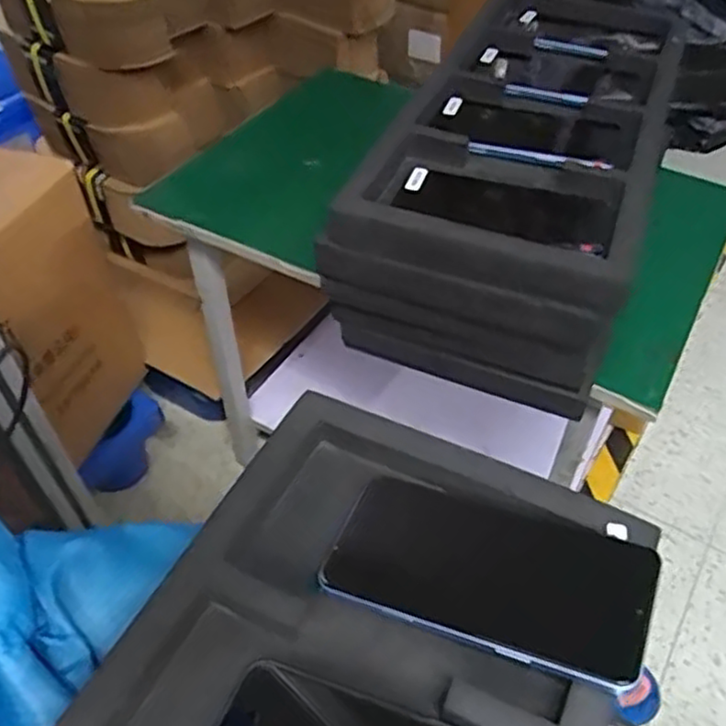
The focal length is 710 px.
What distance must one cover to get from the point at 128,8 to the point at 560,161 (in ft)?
2.33

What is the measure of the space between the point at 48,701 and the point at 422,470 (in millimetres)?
228

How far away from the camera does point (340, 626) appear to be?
0.36 m

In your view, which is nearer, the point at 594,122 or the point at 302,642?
the point at 302,642

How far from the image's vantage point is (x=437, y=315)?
558 millimetres

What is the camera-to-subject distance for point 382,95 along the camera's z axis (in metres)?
1.03

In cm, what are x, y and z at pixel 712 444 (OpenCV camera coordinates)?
(59.1, 13.8, 115.6)

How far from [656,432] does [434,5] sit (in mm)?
1053

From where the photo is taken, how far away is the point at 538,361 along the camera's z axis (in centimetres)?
54.5

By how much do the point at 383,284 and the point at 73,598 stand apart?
0.30 m

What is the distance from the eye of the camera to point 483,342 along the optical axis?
55.7cm

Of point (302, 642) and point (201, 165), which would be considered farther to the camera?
point (201, 165)

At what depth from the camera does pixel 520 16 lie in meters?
0.82

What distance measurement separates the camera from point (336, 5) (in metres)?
1.05

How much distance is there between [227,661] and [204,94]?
988mm

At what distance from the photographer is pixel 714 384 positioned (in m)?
1.25

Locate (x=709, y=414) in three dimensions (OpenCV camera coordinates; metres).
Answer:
(0.608, 0.090, 1.198)

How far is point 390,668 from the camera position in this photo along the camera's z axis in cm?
35.1

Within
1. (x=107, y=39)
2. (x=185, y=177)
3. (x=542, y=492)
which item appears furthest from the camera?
(x=107, y=39)

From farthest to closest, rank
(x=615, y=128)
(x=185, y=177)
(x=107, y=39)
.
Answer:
(x=107, y=39), (x=185, y=177), (x=615, y=128)

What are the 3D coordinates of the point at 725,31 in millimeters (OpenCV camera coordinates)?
(906, -827, 1714)

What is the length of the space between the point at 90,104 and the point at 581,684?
3.327 feet

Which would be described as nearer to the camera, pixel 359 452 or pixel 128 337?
pixel 359 452
